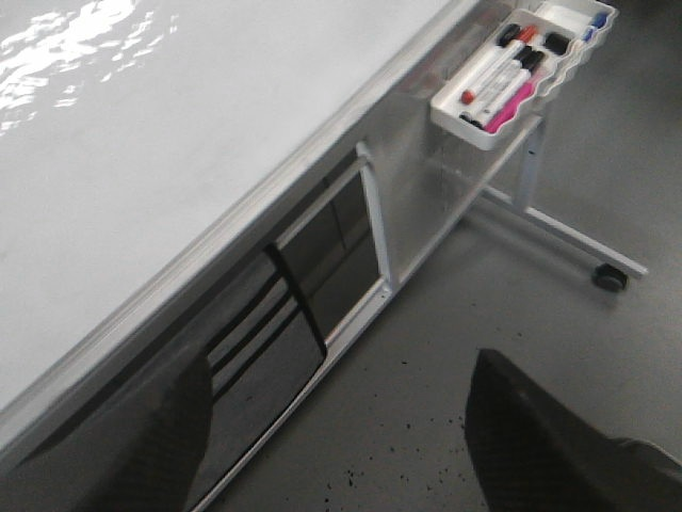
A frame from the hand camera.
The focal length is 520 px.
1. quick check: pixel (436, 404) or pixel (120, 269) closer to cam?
pixel (120, 269)
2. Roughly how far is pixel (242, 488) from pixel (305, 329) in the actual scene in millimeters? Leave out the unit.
583
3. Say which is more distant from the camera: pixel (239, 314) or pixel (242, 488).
pixel (242, 488)
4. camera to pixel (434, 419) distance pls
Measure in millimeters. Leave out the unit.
1040
